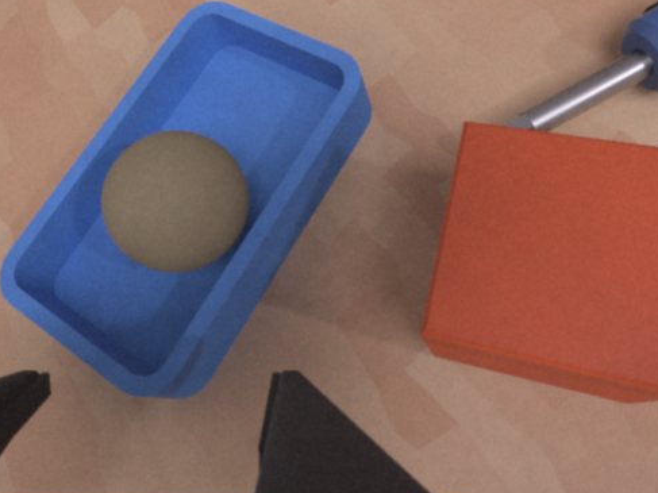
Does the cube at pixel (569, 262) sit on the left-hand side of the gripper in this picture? no
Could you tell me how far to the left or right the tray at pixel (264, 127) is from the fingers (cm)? right 1.2 cm
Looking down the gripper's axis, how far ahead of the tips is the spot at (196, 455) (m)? about 0.043 m
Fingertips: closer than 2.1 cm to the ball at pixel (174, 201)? no
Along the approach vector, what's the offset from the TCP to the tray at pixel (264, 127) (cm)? about 9.2 cm
